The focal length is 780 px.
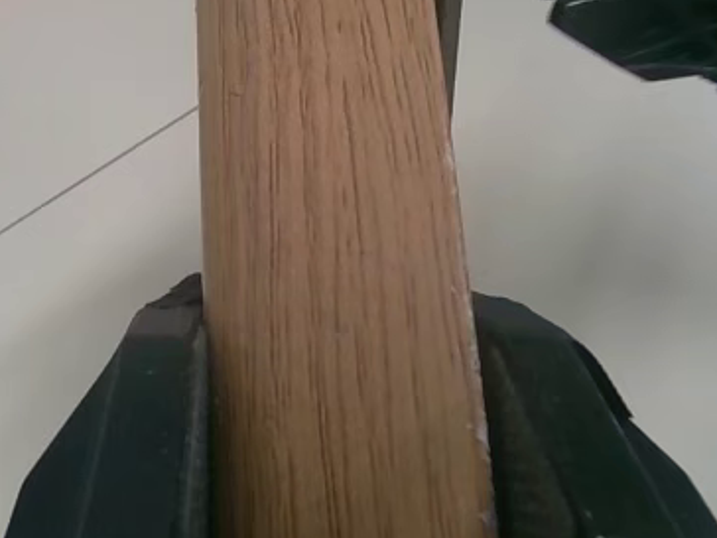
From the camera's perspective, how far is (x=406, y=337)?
79mm

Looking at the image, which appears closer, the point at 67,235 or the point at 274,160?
the point at 274,160

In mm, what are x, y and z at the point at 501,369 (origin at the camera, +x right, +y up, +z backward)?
(14, -10, -78)

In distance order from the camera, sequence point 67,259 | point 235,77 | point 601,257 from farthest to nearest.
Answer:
point 601,257, point 67,259, point 235,77

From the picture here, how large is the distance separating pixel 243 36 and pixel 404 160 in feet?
0.084

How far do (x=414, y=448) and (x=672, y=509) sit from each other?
22 mm

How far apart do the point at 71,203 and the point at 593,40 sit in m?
0.231

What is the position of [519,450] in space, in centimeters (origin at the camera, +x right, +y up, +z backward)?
(1.4, -1.6, -7.1)

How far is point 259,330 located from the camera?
0.263ft

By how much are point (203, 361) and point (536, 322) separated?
36 millimetres

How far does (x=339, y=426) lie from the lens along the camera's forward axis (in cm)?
7.5

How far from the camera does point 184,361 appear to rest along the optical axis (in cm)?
7.8

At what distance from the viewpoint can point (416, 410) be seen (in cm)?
7.6

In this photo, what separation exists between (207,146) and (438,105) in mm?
28

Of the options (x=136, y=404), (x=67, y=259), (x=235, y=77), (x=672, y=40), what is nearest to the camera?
(x=136, y=404)

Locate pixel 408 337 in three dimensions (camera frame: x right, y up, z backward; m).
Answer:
(0.005, -0.007, -0.079)

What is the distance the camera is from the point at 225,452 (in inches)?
3.11

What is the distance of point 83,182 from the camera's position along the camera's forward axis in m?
0.320

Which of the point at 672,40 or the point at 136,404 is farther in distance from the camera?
the point at 672,40

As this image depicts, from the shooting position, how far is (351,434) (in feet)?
0.246

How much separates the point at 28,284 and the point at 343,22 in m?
0.216

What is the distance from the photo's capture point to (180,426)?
0.068 metres

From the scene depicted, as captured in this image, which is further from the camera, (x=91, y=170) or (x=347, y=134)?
(x=91, y=170)
